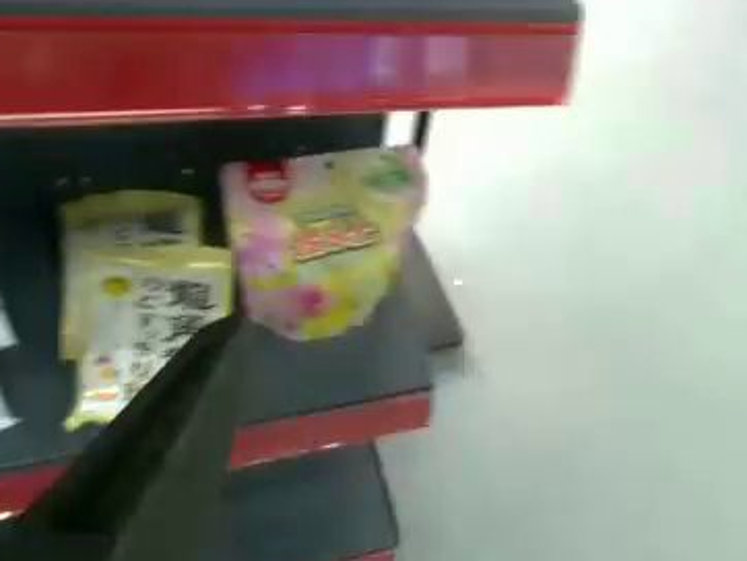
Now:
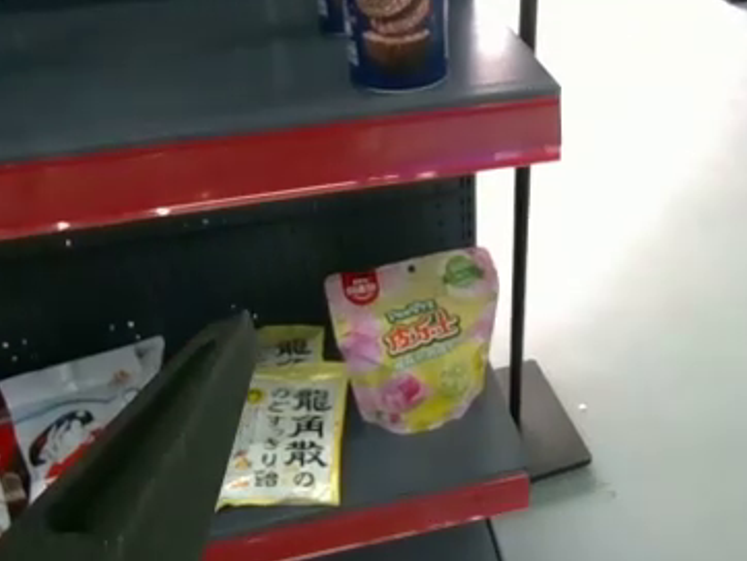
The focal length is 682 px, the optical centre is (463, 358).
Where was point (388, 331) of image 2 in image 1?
[295, 234]
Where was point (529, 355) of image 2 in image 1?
hidden
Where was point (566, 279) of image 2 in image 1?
[450, 140]
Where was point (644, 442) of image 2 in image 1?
[516, 326]
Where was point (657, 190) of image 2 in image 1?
hidden
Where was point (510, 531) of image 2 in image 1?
hidden
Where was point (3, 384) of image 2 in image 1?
out of view
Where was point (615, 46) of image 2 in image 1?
out of view
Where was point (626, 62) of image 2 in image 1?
out of view
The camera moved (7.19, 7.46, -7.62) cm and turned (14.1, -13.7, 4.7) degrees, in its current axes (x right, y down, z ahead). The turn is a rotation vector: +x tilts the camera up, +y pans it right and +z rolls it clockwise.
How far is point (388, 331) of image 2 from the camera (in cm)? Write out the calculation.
In image 1: (295, 234)
Lens distortion: small
Without the rotation = (295, 234) rotated by (-14.1, 13.7, -4.7) degrees = (461, 412)
Disparity in y = 412 - 331 = 81 px
Pixels from centre = 412 - 358 = 54 px
Depth = (focal length * move down - pixels from centre * move ahead) / disparity = (682 * 7.46 - 54 * (-7.62)) / 81 = (5087.72 - (-411.48)) / 81 = 5499.2 / 81 = 67.9 cm
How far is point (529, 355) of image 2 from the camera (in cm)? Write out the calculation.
In image 1: hidden, so can't triangulate
Depth ≈ 148.3 cm
